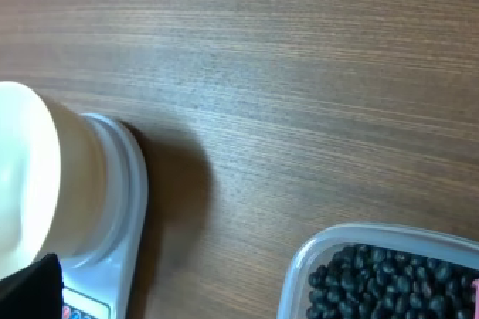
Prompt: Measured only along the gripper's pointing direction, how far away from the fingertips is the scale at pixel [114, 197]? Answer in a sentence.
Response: Depth-wise, along the approach, the scale at pixel [114, 197] lies in front of the fingers by 25.1 cm.

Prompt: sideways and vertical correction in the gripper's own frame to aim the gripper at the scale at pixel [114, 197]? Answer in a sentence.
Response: The in-plane displacement from the gripper axis to the scale at pixel [114, 197] amounts to 14.7 cm left and 15.0 cm down.

